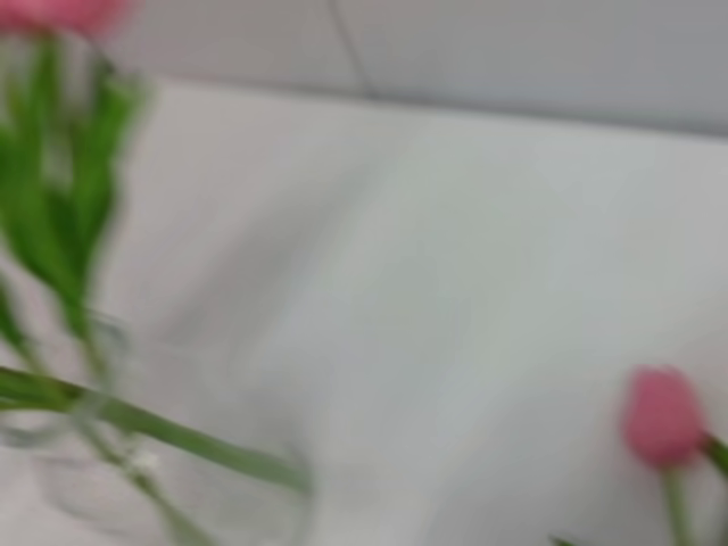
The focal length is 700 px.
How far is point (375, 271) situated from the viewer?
0.464m

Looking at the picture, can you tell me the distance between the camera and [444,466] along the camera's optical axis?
0.391 meters

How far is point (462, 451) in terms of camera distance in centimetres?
39.2

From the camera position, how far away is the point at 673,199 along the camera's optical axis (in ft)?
1.376

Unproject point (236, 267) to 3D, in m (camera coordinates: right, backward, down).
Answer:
(-0.077, -0.498, 0.001)

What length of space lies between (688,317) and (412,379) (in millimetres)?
155

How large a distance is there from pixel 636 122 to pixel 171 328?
0.333 metres

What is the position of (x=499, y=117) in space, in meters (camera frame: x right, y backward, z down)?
(0.106, -0.489, -0.103)

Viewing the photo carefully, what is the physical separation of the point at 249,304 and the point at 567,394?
0.212m

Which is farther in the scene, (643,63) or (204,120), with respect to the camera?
(204,120)

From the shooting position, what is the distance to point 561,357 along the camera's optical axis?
0.398 m

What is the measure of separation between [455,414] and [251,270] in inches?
6.97

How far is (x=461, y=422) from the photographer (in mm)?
399

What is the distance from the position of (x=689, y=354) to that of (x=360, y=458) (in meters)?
0.187

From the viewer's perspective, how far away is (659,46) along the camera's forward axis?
1.255ft

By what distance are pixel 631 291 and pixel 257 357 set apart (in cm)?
23.0

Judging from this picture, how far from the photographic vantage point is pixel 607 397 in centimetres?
38.0

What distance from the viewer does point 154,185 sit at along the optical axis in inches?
22.21

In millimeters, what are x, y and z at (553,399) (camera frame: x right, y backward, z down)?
(114, -389, 73)
